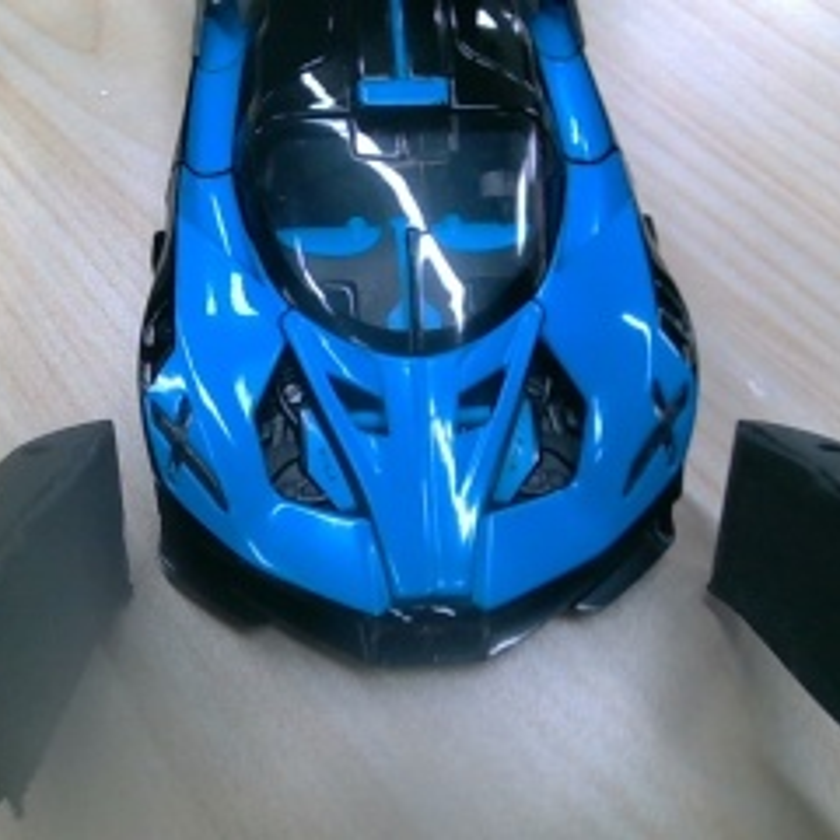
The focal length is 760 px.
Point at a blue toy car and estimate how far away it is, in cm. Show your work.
Location: (421, 358)
Edge pixels: (145, 332), (691, 332)
Apparent span = 691 - 145 = 546 px
Physical span ≈ 6.4 cm
Distance from the camera = focal length × physical span / apparent span = 760 × 6.4 / 546 = 8.9 cm
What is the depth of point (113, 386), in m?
0.12
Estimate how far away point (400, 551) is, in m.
0.09
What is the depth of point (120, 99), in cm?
14.8
